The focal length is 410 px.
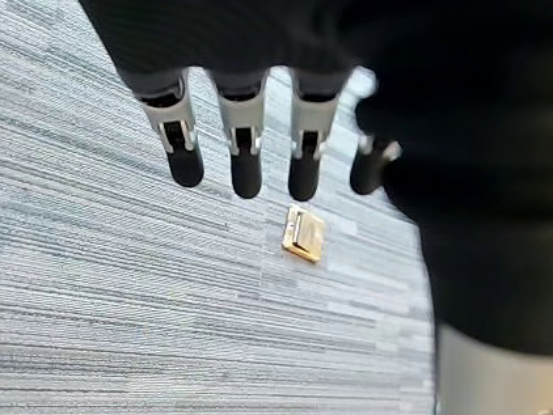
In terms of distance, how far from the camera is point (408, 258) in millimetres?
1080

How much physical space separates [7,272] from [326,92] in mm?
577

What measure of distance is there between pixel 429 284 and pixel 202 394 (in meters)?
0.71

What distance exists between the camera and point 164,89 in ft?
0.42

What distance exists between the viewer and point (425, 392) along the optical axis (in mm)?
1019

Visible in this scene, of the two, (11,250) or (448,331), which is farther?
(11,250)

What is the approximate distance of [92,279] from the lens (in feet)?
2.03

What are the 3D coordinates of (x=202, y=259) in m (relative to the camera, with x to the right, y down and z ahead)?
(-0.131, 0.095, 0.733)

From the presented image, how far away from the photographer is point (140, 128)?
0.71 meters

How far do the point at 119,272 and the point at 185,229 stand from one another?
132mm

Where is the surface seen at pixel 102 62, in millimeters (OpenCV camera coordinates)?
(-267, -221, 698)

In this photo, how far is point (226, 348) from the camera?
721 mm

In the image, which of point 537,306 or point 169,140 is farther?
point 169,140

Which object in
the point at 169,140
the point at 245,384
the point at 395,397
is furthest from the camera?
the point at 395,397

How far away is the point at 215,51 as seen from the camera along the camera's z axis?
0.286 feet

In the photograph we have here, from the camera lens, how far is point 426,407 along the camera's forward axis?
1011 mm

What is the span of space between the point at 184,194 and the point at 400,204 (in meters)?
0.70

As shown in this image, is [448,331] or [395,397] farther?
[395,397]

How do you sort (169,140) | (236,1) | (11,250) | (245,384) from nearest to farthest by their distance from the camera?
1. (236,1)
2. (169,140)
3. (11,250)
4. (245,384)

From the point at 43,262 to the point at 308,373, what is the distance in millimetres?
517

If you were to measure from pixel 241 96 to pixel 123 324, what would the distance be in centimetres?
57.8

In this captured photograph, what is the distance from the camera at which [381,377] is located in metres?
0.93

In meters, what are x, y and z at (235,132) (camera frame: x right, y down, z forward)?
(-0.016, -0.029, 0.169)
